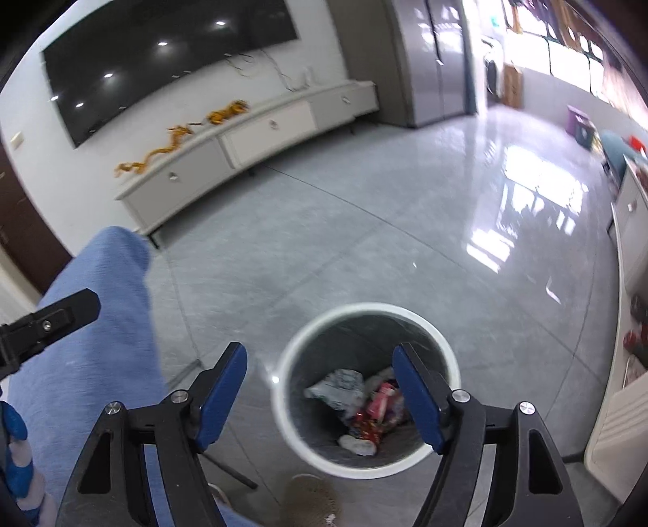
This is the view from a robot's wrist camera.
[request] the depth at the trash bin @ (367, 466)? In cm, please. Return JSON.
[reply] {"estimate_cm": 23.7}
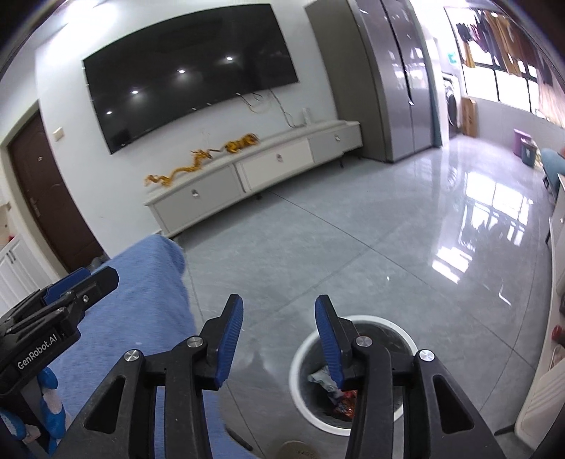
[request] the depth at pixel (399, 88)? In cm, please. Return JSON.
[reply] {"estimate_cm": 126.1}
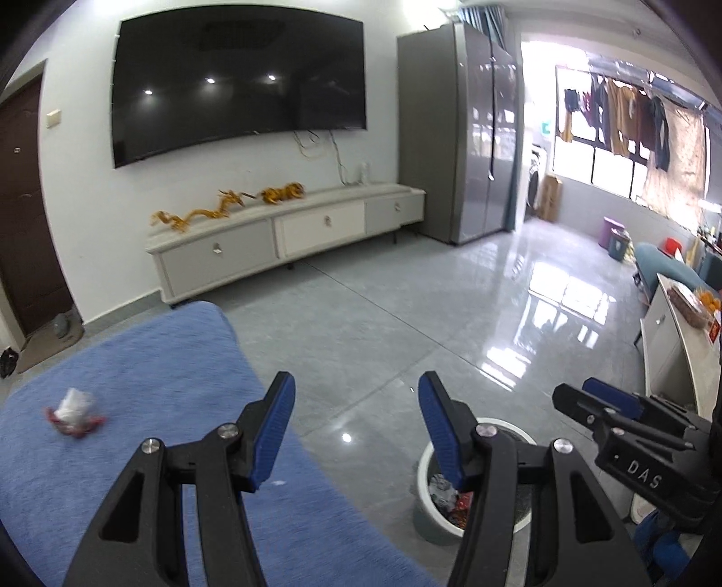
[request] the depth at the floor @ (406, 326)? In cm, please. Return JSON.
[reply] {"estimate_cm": 116.0}
